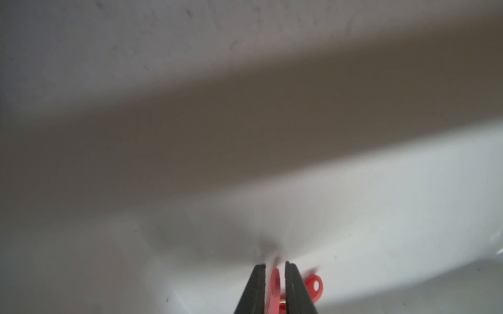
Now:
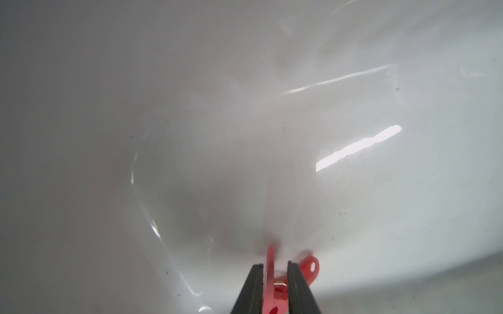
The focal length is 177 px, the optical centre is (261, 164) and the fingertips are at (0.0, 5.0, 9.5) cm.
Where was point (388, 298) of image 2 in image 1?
[382, 305]
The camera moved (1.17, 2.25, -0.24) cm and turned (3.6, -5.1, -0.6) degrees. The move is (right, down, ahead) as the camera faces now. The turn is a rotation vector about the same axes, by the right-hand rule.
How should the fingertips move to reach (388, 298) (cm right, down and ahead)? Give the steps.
In image 1: (382, 305)
Lens distortion: small
Without the rotation = (382, 305) rotated by (-3.6, 5.1, 0.6) degrees = (413, 337)
Shift in y = 337 - 298 = 39 px
Pixels from centre = 337 - 164 = 173 px
Depth = (focal length × move down - pixels from centre × move ahead) / shift = (177 × 2.25 - 173 × (-0.24)) / 39 = (398.25 - (-41.52)) / 39 = 439.77 / 39 = 11.3 cm
Right of the camera ≈ 8.1 cm
Down from the camera ≈ 8.0 cm
From the fingertips = (right, down, depth) - fingertips = (8.1, 8.0, 11.3) - (0.0, 5.0, 9.5) = (8.1, 3.0, 1.8) cm
Between the fingers? no
